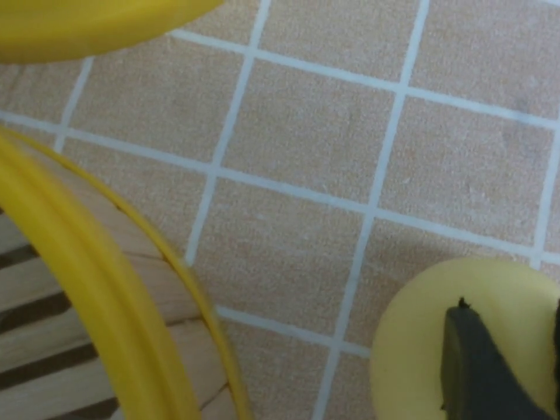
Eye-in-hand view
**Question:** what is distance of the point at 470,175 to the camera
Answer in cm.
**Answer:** Around 14.6 cm

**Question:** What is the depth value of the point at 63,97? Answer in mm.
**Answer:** Around 161 mm

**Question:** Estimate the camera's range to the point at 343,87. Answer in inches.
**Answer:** Around 6.1 in

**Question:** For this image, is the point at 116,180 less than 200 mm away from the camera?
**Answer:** Yep

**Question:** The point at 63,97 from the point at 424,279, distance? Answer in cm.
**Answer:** Around 11.6 cm

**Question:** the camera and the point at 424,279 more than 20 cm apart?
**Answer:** Nope

